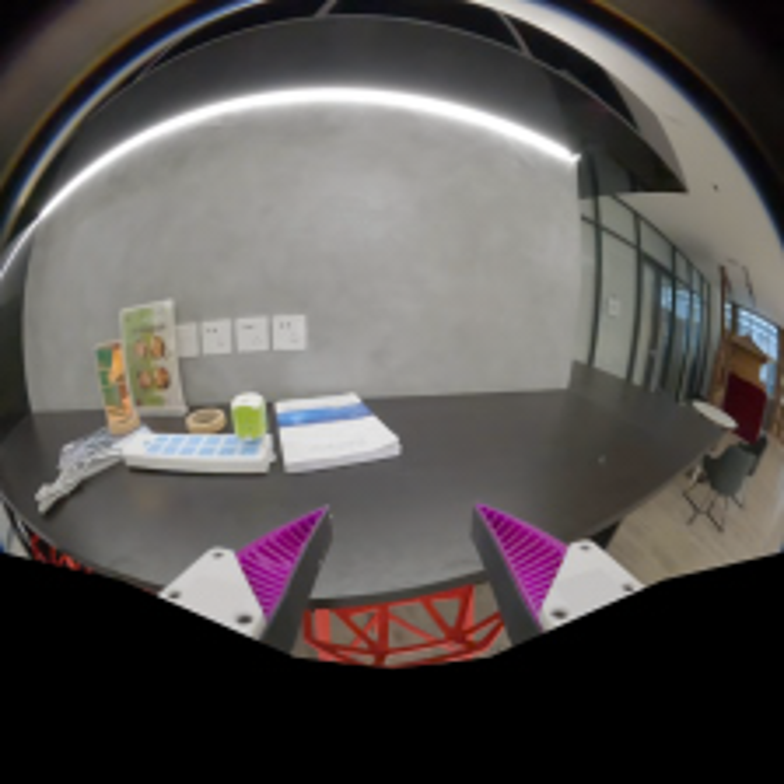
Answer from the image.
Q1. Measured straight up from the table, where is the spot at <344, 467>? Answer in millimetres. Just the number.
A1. 0

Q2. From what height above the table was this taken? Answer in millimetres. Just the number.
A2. 300

